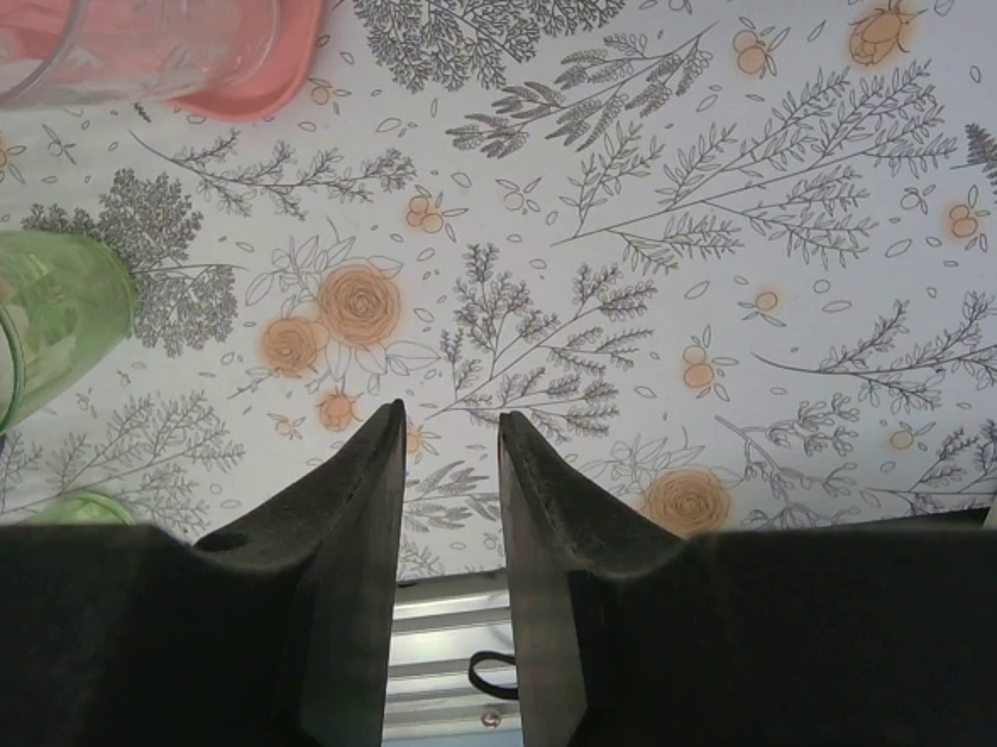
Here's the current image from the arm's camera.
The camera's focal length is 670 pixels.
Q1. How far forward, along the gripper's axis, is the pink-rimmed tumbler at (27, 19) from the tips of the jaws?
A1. 13.3 centimetres.

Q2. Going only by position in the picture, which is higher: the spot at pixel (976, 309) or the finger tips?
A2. The spot at pixel (976, 309).

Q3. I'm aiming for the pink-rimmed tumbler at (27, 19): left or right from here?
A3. Left.

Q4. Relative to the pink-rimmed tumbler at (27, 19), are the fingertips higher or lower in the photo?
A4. Lower.

